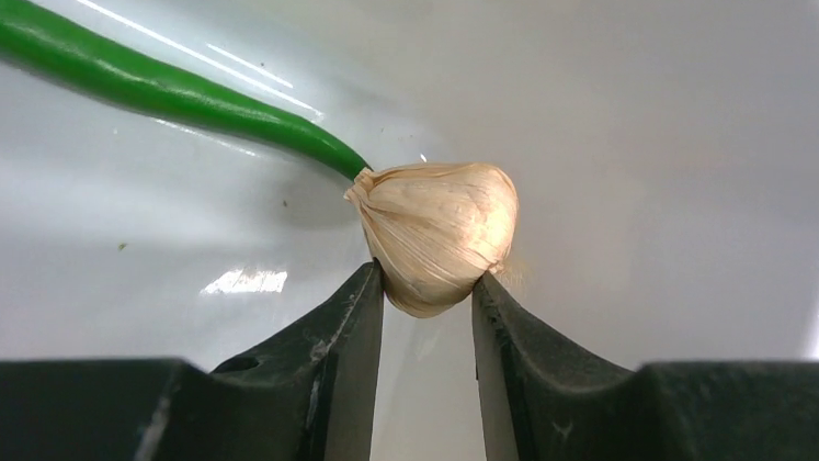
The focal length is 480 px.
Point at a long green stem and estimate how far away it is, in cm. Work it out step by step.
Position in the image: (163, 88)
Opposite edges: (152, 115), (174, 66)
Span in pixels = √((174 - 152)² + (115 - 66)²) = 54 px
Real span ≈ 1.5 cm
Depth = focal length · real span / span in pixels = 480 · 1.5 / 54 = 13.3 cm
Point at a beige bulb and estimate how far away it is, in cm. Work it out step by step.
Position in the image: (443, 231)
Opposite edges: (371, 254), (516, 193)
Span in pixels = √((516 - 371)² + (254 - 193)²) = 157 px
Real span ≈ 4.5 cm
Depth = focal length · real span / span in pixels = 480 · 4.5 / 157 = 13.8 cm
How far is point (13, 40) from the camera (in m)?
0.109
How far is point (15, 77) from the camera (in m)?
0.117
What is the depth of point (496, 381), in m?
0.085
